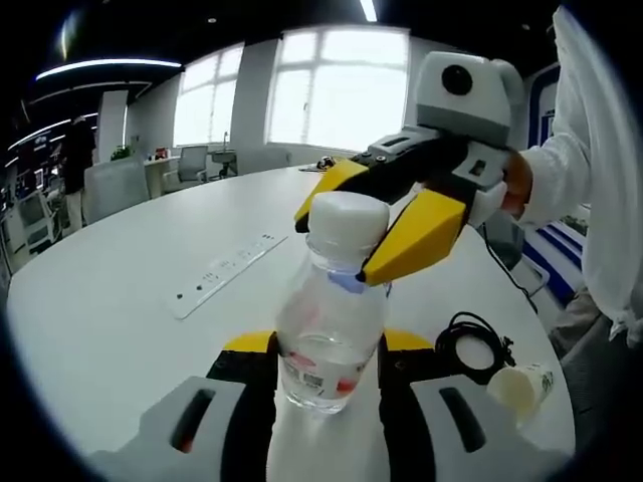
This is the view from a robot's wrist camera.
- deeper of the surface at (x=301, y=107) and the surface at (x=192, y=140): the surface at (x=192, y=140)
- the surface at (x=184, y=134) z distance from camera: 2.9 m
- the surface at (x=342, y=303) or the surface at (x=200, y=151) farther away: the surface at (x=200, y=151)
- camera depth of the surface at (x=445, y=260): 0.4 m
- Euclidean the surface at (x=445, y=260)–the surface at (x=250, y=139): 2.9 m
